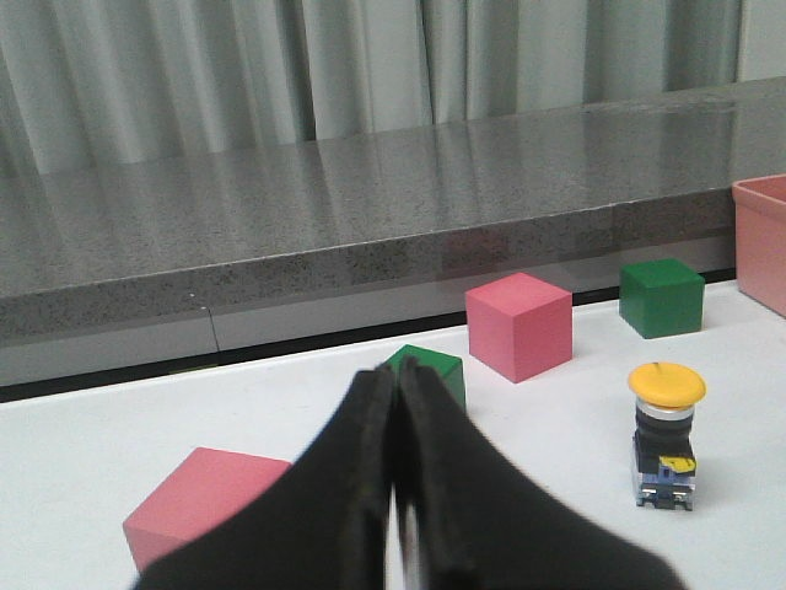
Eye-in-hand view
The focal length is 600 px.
20 centimetres of clearance, enough for the pink cube located at [520, 316]?
=> Yes.
